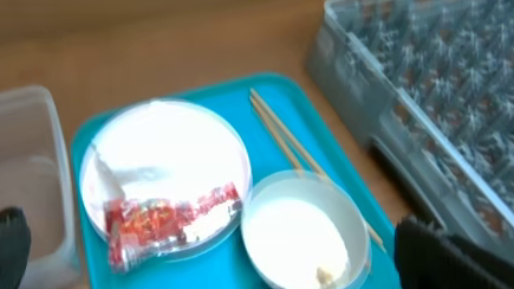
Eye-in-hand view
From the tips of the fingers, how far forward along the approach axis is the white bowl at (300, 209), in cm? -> 23.9 cm
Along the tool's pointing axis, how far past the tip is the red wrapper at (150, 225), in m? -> 0.203 m
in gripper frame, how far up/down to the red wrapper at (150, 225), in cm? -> Down: 20.4 cm
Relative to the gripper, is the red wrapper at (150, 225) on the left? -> Yep
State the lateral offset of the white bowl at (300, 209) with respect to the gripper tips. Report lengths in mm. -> Right: 92 mm
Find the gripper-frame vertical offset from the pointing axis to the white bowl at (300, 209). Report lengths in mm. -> Down: 217 mm
